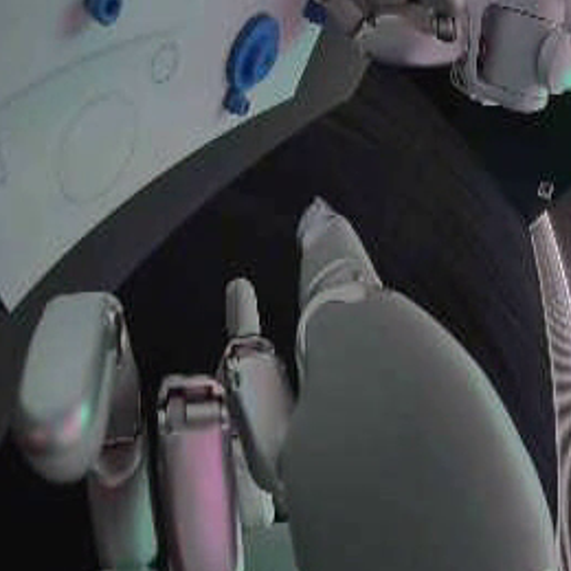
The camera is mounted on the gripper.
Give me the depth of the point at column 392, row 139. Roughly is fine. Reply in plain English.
About 1.60 m.
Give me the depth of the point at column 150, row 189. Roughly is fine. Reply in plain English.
About 0.26 m.
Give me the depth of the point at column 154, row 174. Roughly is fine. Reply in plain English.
About 0.24 m.
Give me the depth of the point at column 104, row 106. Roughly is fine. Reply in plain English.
About 0.15 m.
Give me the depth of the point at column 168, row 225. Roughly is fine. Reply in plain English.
About 0.33 m.
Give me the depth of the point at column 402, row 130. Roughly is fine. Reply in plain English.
About 1.74 m.
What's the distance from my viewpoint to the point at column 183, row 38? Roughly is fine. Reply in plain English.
0.17 m or so.
